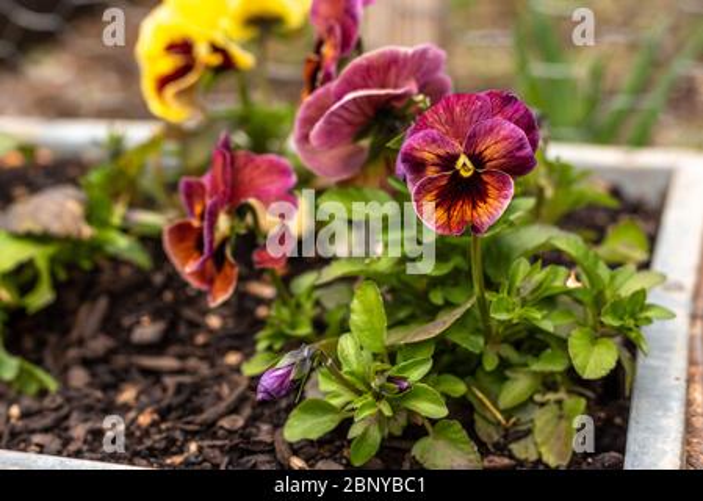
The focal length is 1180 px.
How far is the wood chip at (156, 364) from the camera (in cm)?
45.9
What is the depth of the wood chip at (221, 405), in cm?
42.2
